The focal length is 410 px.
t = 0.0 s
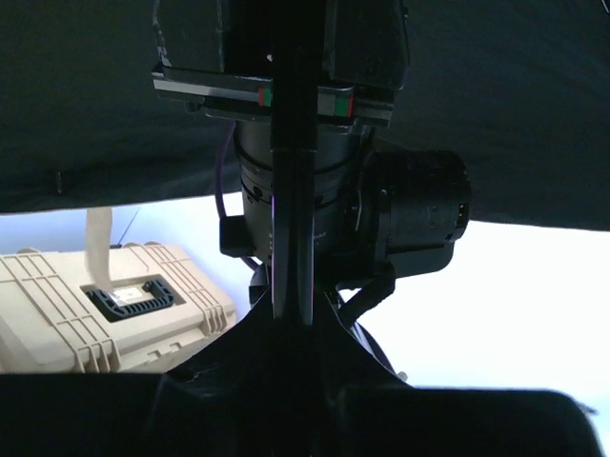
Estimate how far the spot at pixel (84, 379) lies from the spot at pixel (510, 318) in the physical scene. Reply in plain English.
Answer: A straight line from the spot at pixel (510, 318) to the spot at pixel (84, 379) would be 72.9 centimetres long.
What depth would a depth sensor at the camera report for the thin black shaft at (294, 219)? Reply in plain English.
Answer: Along the camera's viewing axis, the thin black shaft at (294, 219) is 9.3 centimetres out.
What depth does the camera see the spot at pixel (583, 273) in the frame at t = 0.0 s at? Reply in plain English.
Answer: The z-distance from the camera to the spot at pixel (583, 273) in the frame at t = 0.0 s is 60.9 centimetres.
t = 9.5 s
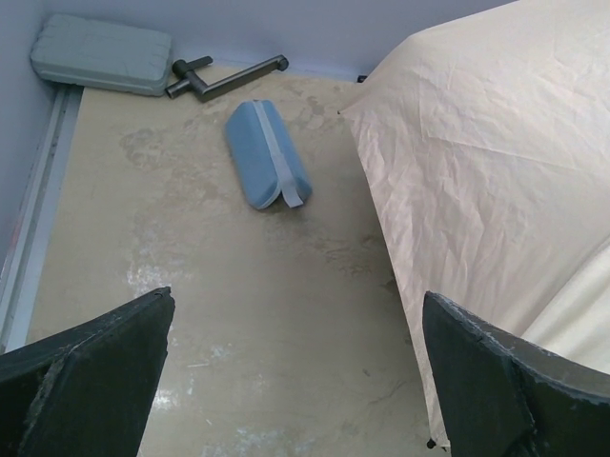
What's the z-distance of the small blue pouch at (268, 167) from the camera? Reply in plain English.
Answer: From the lens, the small blue pouch at (268, 167) is about 61.5 centimetres away.
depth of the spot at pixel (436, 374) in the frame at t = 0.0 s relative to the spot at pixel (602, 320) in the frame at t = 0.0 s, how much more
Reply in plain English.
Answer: The distance from the camera to the spot at pixel (436, 374) in the frame at t = 0.0 s exceeds that to the spot at pixel (602, 320) in the frame at t = 0.0 s by 10.7 centimetres.
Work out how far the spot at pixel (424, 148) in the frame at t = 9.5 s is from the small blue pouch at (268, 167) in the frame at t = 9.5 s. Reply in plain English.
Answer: The Euclidean distance from the spot at pixel (424, 148) in the frame at t = 9.5 s to the small blue pouch at (268, 167) in the frame at t = 9.5 s measures 32.9 centimetres.
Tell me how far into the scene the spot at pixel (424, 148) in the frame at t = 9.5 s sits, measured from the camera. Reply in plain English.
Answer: Seen from the camera, the spot at pixel (424, 148) in the frame at t = 9.5 s lies at a depth of 32.4 centimetres.
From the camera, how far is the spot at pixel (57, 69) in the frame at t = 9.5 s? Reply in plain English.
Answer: The depth at the spot at pixel (57, 69) in the frame at t = 9.5 s is 65.9 centimetres.
